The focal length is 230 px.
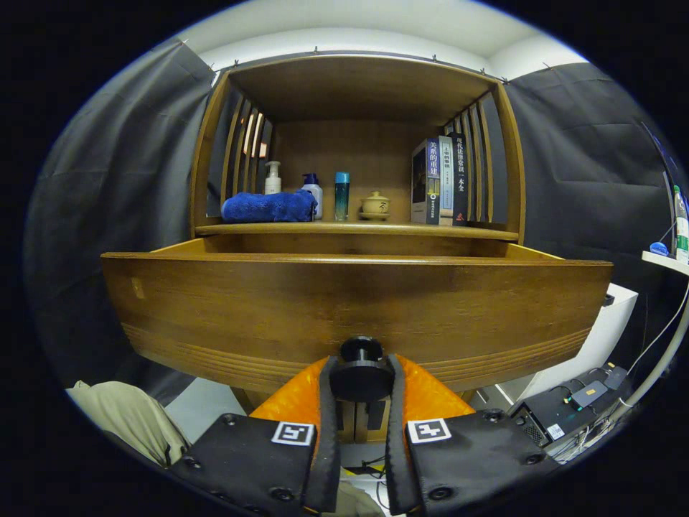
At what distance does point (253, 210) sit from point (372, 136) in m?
0.476

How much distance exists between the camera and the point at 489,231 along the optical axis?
325mm

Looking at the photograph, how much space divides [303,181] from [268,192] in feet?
0.418

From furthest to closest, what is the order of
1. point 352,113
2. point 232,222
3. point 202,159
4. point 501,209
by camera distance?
point 501,209 > point 352,113 > point 232,222 > point 202,159

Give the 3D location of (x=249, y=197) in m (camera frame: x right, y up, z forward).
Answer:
(-0.177, 0.131, 0.398)

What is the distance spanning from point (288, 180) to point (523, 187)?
0.612 meters

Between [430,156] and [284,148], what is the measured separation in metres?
0.434

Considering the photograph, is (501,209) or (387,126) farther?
(501,209)

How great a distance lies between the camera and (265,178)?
60.0 centimetres

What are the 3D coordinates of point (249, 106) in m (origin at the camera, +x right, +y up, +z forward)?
(-0.239, 0.422, 0.416)

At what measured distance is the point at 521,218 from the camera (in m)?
0.307

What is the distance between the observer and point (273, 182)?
0.589 m

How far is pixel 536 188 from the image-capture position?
0.861 metres

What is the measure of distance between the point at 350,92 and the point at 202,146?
0.382m

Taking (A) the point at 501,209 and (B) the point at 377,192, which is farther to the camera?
(A) the point at 501,209

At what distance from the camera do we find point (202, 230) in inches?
13.13

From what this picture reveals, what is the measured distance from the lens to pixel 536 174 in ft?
2.774

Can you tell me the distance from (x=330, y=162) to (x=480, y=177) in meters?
0.425

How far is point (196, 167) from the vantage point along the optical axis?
29.8cm

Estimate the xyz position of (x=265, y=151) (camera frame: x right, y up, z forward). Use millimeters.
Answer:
(-236, 361, 597)

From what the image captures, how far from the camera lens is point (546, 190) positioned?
833 mm

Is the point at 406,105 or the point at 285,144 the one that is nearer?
the point at 406,105

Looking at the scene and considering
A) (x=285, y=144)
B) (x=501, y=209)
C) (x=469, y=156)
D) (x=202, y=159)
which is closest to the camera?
(x=202, y=159)
